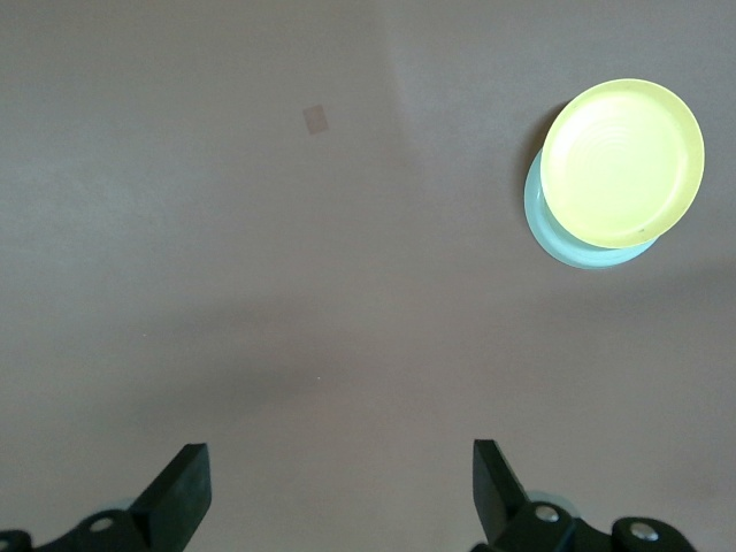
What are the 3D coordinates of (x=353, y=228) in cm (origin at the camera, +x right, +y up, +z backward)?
(-2.2, 6.4, -53.9)

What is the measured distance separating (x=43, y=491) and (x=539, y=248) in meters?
0.728

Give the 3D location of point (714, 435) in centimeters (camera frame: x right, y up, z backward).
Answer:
(45.4, -20.4, -58.5)

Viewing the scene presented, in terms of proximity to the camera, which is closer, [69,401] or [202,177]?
[202,177]

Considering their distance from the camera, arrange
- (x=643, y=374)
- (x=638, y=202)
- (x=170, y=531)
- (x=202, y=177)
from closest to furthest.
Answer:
(x=170, y=531), (x=638, y=202), (x=202, y=177), (x=643, y=374)

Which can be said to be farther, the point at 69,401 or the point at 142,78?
the point at 69,401

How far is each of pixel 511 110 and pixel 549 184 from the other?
103 millimetres

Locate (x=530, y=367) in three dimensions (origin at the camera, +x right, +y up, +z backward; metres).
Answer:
(0.204, -0.111, -0.569)

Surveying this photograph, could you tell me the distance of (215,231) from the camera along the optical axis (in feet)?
1.769

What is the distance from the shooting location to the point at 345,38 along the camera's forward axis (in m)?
0.502

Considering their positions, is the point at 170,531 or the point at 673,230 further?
the point at 673,230

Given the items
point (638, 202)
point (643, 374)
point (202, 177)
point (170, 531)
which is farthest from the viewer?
point (643, 374)

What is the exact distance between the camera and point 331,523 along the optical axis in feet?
1.992

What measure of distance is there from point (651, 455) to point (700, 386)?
0.112 m

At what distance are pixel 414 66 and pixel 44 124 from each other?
438 millimetres

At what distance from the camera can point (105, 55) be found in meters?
0.505

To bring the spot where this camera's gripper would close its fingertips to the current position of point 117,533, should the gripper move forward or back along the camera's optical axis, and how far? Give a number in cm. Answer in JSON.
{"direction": "back", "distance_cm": 6.4}

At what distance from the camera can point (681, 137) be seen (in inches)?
18.76

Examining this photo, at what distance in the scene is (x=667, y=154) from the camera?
48.0 cm

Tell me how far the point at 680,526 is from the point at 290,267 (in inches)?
24.99

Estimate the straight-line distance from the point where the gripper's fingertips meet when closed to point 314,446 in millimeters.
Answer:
456

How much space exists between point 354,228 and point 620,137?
0.310m

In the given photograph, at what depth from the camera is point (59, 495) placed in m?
0.599

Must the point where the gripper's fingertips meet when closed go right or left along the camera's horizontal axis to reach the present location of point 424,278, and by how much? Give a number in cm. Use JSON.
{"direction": "right", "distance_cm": 7.6}

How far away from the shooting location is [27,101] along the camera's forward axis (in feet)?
1.687

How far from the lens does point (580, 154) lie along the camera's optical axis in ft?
1.583

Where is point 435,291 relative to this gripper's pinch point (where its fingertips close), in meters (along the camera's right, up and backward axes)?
(0.089, 0.049, -0.388)
